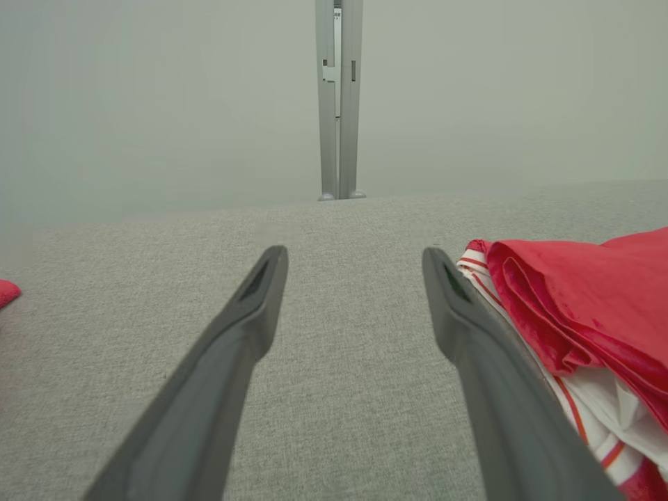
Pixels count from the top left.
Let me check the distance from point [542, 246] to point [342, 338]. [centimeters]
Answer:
Close to 15.4 centimeters.
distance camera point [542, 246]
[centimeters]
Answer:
That's 23.3 centimeters.
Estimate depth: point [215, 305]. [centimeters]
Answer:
Close to 25.7 centimeters.
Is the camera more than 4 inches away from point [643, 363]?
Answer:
Yes.
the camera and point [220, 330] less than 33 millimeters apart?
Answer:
No.
